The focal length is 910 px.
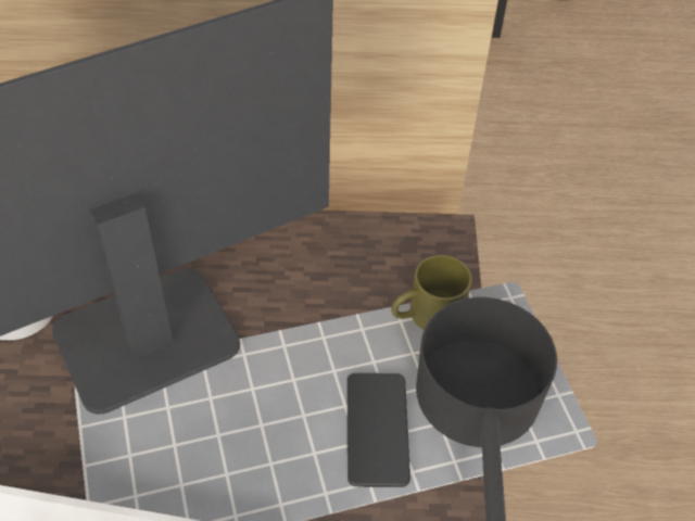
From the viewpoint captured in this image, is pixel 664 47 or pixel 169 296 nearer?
pixel 169 296

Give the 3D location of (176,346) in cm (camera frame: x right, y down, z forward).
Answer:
(-23.0, 11.6, 122.2)

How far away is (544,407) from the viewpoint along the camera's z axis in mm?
1191

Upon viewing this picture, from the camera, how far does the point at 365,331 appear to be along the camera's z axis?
1259mm

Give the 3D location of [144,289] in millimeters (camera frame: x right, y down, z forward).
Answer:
(-248, 35, 1116)

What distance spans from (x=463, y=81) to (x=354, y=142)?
216 millimetres

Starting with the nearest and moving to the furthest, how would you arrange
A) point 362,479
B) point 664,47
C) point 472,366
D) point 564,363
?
point 362,479, point 472,366, point 564,363, point 664,47

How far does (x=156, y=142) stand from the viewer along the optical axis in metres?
0.994

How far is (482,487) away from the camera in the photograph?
1119 mm

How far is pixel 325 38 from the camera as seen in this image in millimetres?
1012

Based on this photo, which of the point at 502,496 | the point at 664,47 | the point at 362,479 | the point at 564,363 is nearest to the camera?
the point at 502,496

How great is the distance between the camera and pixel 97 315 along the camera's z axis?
4.102 ft

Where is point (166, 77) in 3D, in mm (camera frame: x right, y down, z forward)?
(-186, -189, 938)

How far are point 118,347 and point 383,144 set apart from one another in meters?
0.582

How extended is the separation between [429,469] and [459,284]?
27.1 cm

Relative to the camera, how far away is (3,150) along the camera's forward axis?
899 millimetres

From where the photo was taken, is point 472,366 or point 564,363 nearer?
point 472,366

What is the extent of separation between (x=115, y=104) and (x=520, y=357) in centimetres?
63.0

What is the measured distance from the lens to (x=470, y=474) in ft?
3.698

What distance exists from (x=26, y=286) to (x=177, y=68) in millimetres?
318

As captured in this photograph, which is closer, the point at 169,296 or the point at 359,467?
the point at 359,467

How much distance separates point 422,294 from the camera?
1.211m

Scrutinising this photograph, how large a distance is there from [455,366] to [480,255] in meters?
0.969
